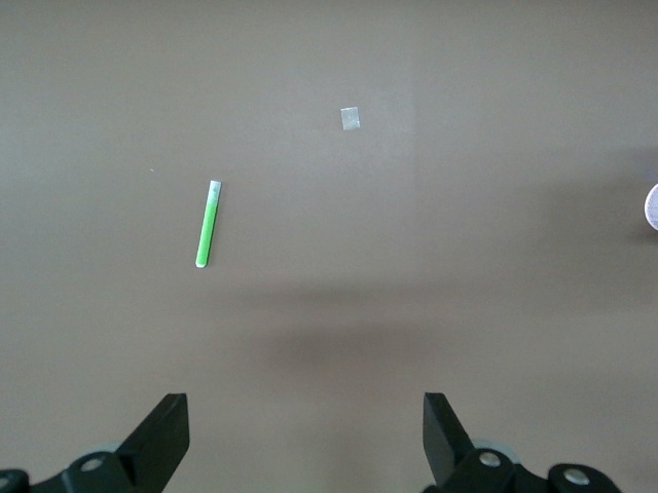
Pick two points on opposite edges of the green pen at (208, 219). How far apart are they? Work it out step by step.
Physical size: about 13.2 cm
Opposite edges: (200, 267), (216, 180)
Apparent size = sqrt((216 - 200)^2 + (267 - 180)^2) = 88 px
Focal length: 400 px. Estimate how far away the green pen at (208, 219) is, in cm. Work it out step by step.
Depth = focal length * physical size / apparent size = 400 * 13.2 / 88 = 60.0 cm
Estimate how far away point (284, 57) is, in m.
0.56
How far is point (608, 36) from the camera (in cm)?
53.8
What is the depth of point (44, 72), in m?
0.57
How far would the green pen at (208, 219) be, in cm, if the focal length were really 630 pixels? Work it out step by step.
Depth = focal length * physical size / apparent size = 630 * 13.2 / 88 = 94.5 cm
